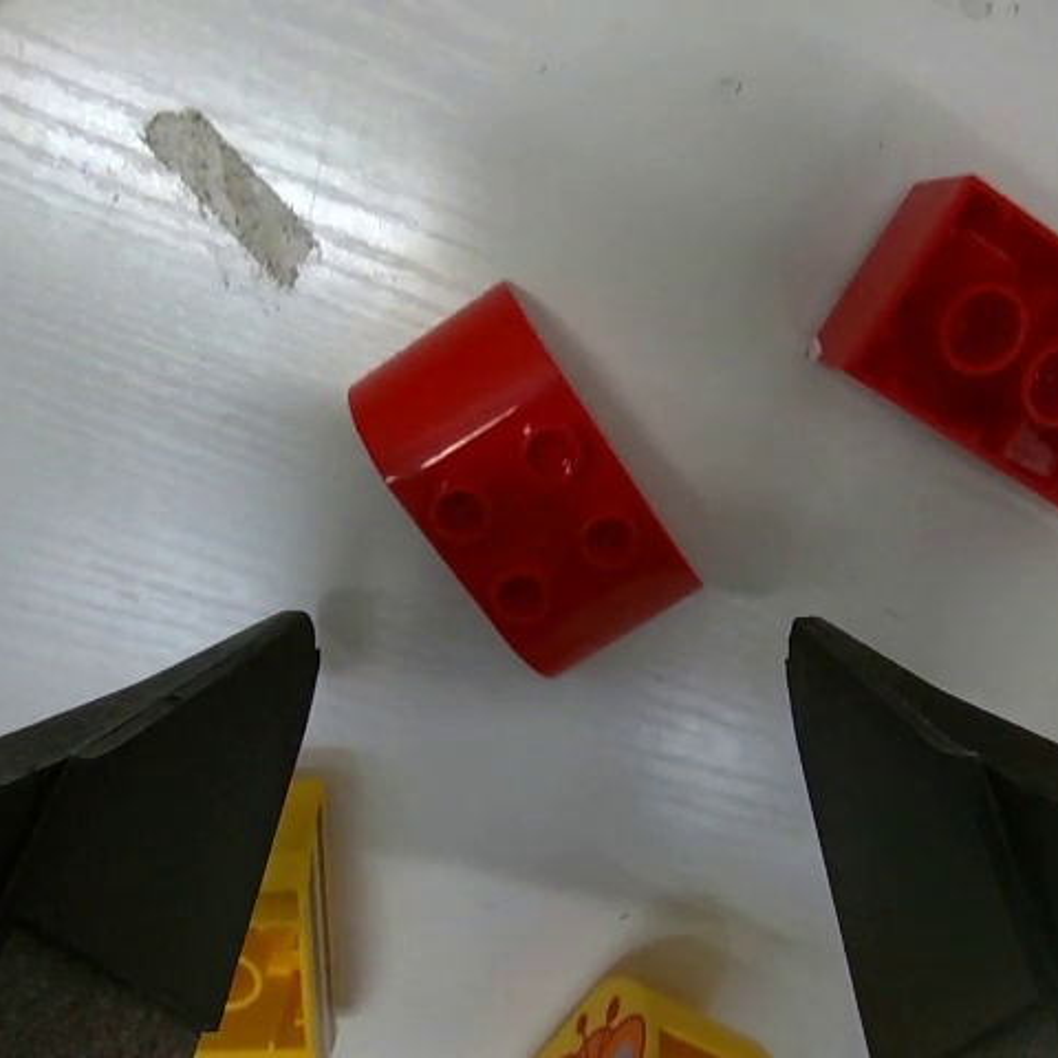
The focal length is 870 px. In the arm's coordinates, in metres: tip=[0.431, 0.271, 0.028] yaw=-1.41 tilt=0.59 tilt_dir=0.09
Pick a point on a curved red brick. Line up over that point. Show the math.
Curved red brick: at (519, 508)
Spot straight below the gripper: (547, 633)
Gap right in the picture ≈ -0.004 m
Gap up in the picture ≈ 0.025 m
Picture right, in the arm's axes = (cos(yaw), sin(yaw)) = (cos(-1.41), sin(-1.41)) = (0.160, -0.987)
Picture up, in the arm's axes = (-sin(yaw), cos(yaw)) = (0.987, 0.160)
Move = gap right * picture right + gap up * picture up = -0.004 * (0.160, -0.987) + 0.025 * (0.987, 0.160) = (0.024, 0.008) m
Target = tip + move = (0.431, 0.271) + (0.024, 0.008) = (0.455, 0.279) m
Distance to move = sqrt(0.024^2 + 0.008^2) = 0.025 m
Lined up to begin with (within 0.02 m)? 0.025 >= 0.02, so no
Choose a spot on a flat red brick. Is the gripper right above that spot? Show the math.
Flat red brick: at (1048, 366)
Spot straight below the gripper: (547, 633)
Gap right in the picture ≈ 0.076 m
Gap up in the picture ≈ 0.046 m
Picture right, in the arm's axes = (cos(yaw), sin(yaw)) = (cos(-1.41), sin(-1.41)) = (0.160, -0.987)
Picture up, in the arm's axes = (-sin(yaw), cos(yaw)) = (0.987, 0.160)
Move = gap right * picture right + gap up * picture up = 0.076 * (0.160, -0.987) + 0.046 * (0.987, 0.160) = (0.058, -0.068) m
Target = tip + move = (0.431, 0.271) + (0.058, -0.068) = (0.489, 0.203) m
Distance to move = sqrt(0.058^2 + (-0.068)^2) = 0.089 m
Lined up (within 0.02 m)? 0.089 >= 0.02, so no
